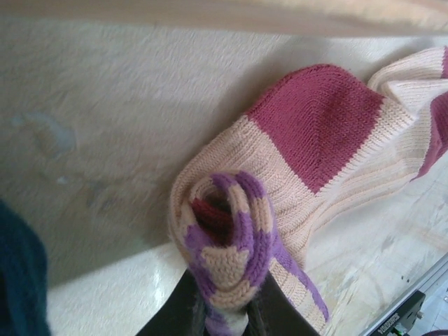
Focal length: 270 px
Measure how much further back pixel <319, 245> is relative to pixel <133, 140>.
Answer:
I'd say 8.9 centimetres.
how far away is the tan sock near <308, 161> from pixel <168, 16>
Answer:
I get 6.9 centimetres.
How far away from the viewer does pixel <361, 226> sit?
Answer:
19.9 centimetres from the camera.
what is distance of the tan sock near <308, 161> to the camera
Answer:
That's 10.4 centimetres.
Estimate the distance between the camera and pixel <267, 52>.
Answer:
Maybe 9.9 centimetres.
